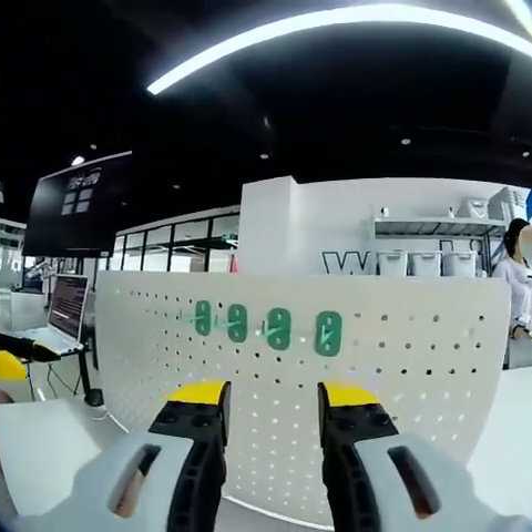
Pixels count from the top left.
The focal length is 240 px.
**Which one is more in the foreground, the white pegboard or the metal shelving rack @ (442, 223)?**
The white pegboard

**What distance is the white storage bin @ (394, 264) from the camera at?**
188.7 cm

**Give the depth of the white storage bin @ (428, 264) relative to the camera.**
175.4 cm

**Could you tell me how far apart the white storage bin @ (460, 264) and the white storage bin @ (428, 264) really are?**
34.9 cm

